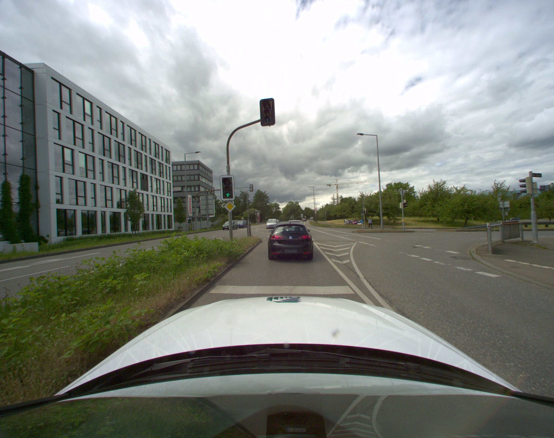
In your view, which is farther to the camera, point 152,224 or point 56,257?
point 152,224

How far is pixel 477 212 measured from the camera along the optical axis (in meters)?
31.5

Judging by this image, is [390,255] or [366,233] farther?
[366,233]

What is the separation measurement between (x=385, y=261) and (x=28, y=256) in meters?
15.3

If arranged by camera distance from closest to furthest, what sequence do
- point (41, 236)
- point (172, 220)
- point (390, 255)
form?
point (390, 255)
point (41, 236)
point (172, 220)

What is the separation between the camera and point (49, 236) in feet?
70.6

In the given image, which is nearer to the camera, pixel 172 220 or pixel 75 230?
pixel 75 230

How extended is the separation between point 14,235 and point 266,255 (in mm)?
26145

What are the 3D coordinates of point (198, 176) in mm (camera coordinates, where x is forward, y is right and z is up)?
(64601, -25821, 12591)

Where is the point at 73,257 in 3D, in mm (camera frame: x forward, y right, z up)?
(9748, -9749, -1838)

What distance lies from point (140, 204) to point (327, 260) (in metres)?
27.6

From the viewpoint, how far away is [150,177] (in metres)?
39.2

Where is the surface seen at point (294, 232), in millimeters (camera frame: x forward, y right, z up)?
(7393, 495, -530)

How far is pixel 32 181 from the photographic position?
70.7 feet

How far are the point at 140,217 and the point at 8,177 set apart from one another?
10.9 meters

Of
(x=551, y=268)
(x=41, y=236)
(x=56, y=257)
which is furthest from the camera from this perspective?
(x=41, y=236)

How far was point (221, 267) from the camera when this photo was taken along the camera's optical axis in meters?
5.87

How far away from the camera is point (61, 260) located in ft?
29.5

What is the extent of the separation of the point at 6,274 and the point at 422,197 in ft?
166

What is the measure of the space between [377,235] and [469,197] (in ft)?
87.9

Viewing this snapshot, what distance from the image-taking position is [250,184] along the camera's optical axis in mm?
27335

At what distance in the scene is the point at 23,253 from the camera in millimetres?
9731

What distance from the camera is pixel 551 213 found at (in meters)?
42.6
